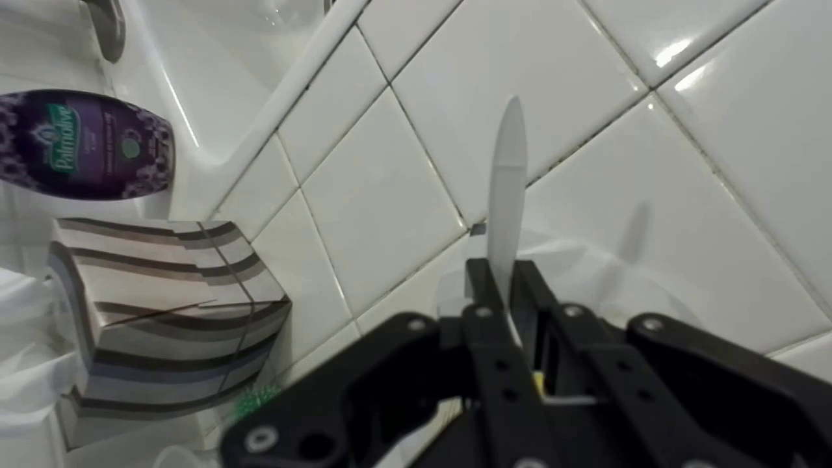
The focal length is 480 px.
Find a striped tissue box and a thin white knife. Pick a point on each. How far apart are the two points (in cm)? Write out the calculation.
Striped tissue box: pixel (171, 296), depth: about 31.8 cm
Thin white knife: pixel (507, 190), depth: about 16.3 cm
Offset in the image plane: about 20.2 cm
Depth offset = 31.8 - 16.3 = 15.5 cm
Straight-line distance = sqrt(offset in the image plane^2 + depth offset^2) = sqrt(20.2^2 + 15.5^2) = 25.5 cm
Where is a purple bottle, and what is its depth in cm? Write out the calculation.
Pixel: (85, 143)
Edges: (87, 93), (87, 199)
Apparent size = 199 - 93 = 106 px
Real size: about 10.0 cm
Depth = focal length * real size / apparent size = 480 * 10.0 / 106 = 45.3 cm
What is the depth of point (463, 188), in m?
0.27
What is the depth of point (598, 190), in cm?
22.5
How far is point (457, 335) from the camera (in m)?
0.12
